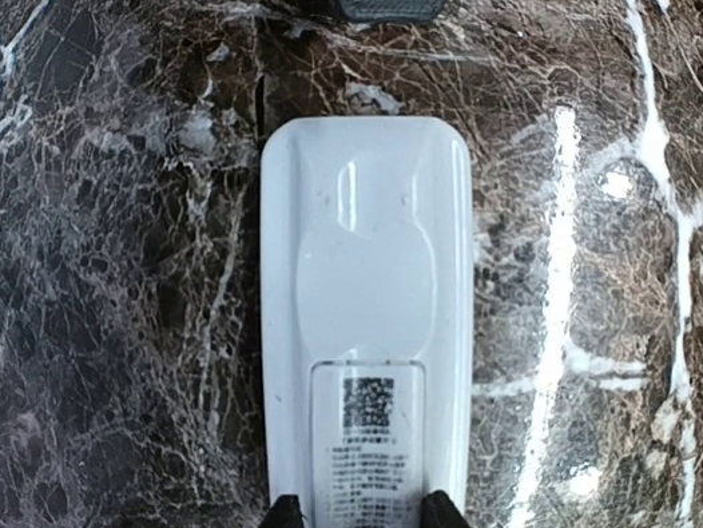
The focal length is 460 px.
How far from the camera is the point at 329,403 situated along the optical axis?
9.4 cm

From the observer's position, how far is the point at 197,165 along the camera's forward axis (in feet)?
0.389

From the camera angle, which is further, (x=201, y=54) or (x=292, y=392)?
(x=201, y=54)

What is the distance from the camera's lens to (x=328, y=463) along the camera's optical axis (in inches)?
3.69

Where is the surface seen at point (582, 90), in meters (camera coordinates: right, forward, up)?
(0.067, 0.115, 0.050)

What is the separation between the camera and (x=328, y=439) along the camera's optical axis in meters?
0.094

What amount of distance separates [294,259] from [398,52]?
6.5 centimetres

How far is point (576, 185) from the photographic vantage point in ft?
0.378

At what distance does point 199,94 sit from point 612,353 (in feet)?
0.453

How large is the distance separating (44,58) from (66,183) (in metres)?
0.048

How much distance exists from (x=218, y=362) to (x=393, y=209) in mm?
63

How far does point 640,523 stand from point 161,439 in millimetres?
155

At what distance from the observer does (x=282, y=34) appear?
0.118 metres

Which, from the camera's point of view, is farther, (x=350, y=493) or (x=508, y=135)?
(x=508, y=135)

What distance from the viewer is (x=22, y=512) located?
0.396 feet

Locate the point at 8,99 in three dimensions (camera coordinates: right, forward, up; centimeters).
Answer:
(-11.9, 12.1, 5.7)

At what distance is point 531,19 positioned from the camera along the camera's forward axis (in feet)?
0.379

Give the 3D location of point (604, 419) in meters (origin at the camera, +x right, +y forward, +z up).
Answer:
(0.074, 0.115, -0.045)

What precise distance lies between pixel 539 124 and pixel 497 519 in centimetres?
11.3

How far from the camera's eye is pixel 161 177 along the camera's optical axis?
0.390 ft
